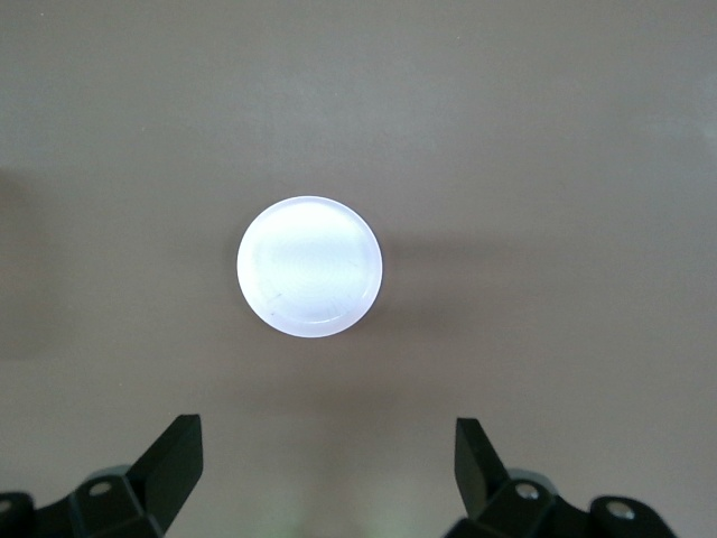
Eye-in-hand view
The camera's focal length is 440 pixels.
From the camera, how far is the point @ (310, 265), in cm? Number only.
=> 56.6
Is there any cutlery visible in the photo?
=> No, there is none.
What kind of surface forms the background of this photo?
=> The background is a plain, smooth, greyish-beige surface with soft shadows and faint reflections.
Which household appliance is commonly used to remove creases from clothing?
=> An iron.
The spot at (580, 224) is how far from the camera, in cm? Number only.
=> 56.5
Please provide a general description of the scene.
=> A round, bright white object, resembling a plate or disc, rests on a plain greyish-beige surface. Two black gripper fingers extend into view from the lower left and lower right. Soft shadows fall across the otherwise empty surface.
